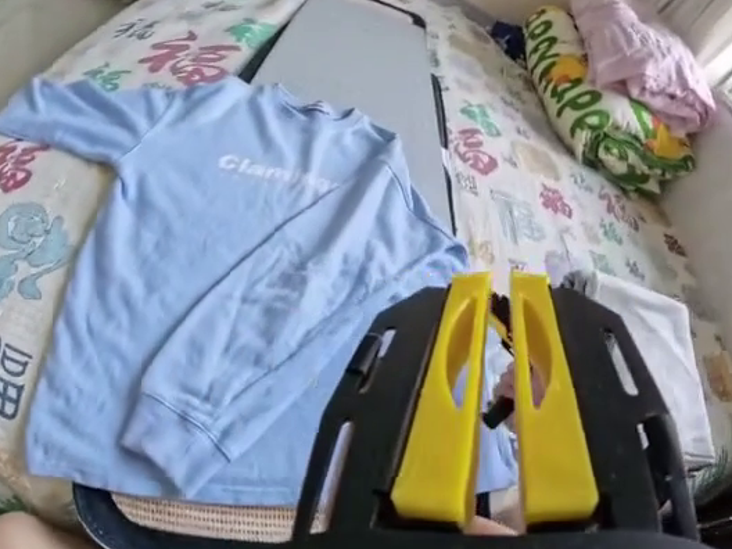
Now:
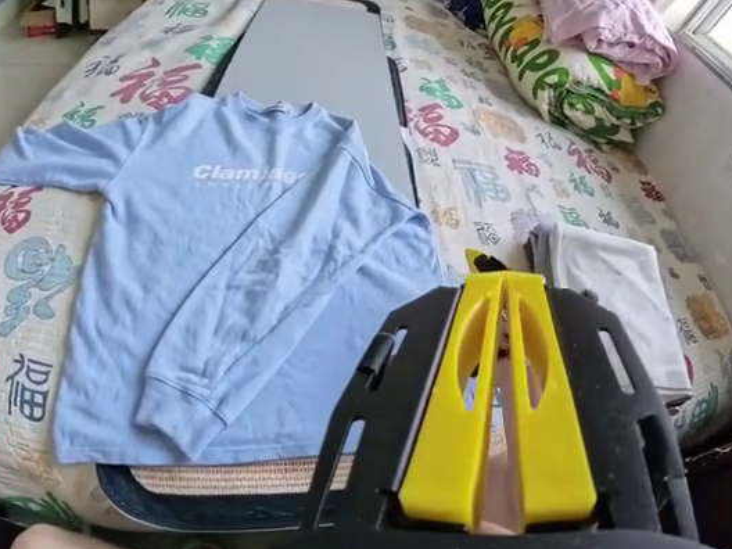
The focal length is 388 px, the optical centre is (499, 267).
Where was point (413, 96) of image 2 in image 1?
[455, 117]
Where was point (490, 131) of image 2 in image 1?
[526, 164]
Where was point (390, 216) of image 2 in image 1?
[427, 244]
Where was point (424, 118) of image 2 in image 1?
[465, 142]
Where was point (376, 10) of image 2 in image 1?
[422, 24]
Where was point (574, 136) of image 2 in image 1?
[605, 180]
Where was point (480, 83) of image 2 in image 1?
[518, 114]
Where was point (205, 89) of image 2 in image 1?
[242, 74]
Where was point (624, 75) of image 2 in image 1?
[661, 126]
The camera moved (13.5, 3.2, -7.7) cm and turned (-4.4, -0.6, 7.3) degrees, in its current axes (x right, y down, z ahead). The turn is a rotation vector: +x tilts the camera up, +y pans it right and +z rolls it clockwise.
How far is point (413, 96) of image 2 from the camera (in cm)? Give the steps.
Match in image 1: (455, 117)
Lens distortion: too large to triangulate
Depth by eye ≈ 182.1 cm
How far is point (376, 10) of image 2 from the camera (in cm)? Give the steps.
Match in image 1: (422, 24)
Lens distortion: too large to triangulate
Depth by eye ≈ 232.1 cm
